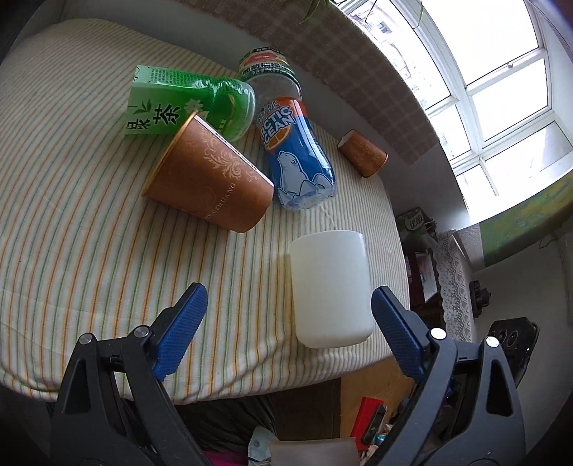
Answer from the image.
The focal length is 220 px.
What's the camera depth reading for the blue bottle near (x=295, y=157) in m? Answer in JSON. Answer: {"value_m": 0.210}
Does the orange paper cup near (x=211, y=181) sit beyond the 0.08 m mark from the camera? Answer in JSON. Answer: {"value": true}
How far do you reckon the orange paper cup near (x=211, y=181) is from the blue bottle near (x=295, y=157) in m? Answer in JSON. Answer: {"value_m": 0.104}
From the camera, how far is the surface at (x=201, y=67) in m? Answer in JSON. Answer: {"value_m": 0.242}
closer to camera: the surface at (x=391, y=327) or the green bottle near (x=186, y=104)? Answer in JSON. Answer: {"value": "surface at (x=391, y=327)"}
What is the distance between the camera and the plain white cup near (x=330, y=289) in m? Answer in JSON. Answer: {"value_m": 0.167}
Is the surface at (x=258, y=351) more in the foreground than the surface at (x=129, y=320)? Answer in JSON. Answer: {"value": false}
